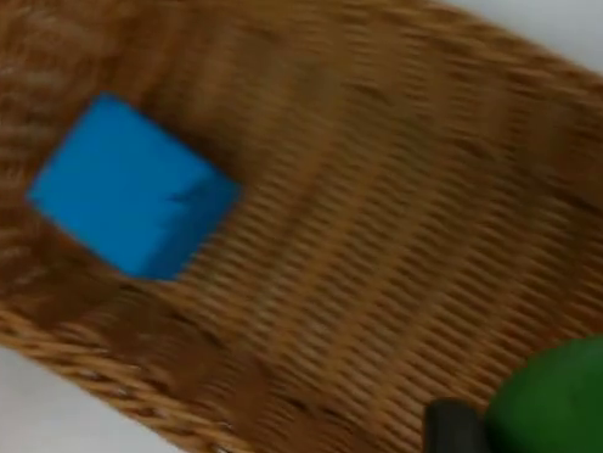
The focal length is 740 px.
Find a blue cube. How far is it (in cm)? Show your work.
Pixel: (120, 185)
Opposite edges: (64, 144), (199, 242)
Apparent span = √((199 - 64)² + (242 - 144)²) = 167 px
Real span ≈ 6.6 cm
Distance = focal length · real span / apparent span = 740 · 6.6 / 167 = 29.2 cm
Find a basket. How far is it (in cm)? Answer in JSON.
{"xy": [458, 201], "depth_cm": 31.4}
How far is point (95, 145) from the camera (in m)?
0.274
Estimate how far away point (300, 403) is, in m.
0.306
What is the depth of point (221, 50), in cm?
33.1
